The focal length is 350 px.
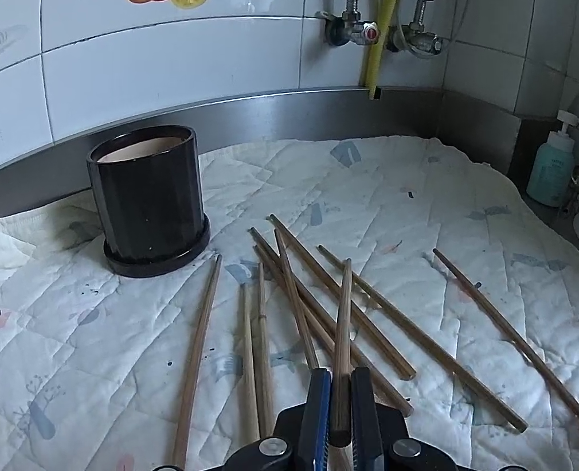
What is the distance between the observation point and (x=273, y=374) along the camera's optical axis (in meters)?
0.22

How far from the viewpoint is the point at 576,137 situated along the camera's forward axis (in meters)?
0.55

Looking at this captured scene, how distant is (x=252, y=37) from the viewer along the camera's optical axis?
0.41m

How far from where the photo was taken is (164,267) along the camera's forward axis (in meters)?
0.31

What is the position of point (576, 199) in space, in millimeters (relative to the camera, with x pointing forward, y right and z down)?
(475, 502, -86)

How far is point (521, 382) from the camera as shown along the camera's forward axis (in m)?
0.20

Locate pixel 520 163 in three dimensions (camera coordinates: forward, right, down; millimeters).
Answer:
(525, 402, -145)

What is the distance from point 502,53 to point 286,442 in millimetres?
666

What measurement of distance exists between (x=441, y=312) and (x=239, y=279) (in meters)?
0.17

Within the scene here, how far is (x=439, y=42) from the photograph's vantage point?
1.475ft

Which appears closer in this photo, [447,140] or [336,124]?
[336,124]

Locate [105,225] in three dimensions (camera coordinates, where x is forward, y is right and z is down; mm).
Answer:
(296, -171, -15)

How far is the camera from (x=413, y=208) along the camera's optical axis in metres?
0.41

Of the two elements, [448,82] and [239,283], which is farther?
[448,82]

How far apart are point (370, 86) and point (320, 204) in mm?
242

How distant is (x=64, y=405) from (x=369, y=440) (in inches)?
8.78

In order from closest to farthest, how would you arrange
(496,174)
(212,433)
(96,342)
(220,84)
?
(212,433)
(96,342)
(220,84)
(496,174)

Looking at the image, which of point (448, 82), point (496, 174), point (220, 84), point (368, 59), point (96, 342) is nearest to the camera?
point (96, 342)

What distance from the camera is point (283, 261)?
12.12 inches

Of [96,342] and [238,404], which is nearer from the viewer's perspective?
[238,404]

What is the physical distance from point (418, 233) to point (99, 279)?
33.1 cm

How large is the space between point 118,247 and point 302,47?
35.3 centimetres

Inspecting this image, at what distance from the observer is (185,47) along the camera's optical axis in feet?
1.22
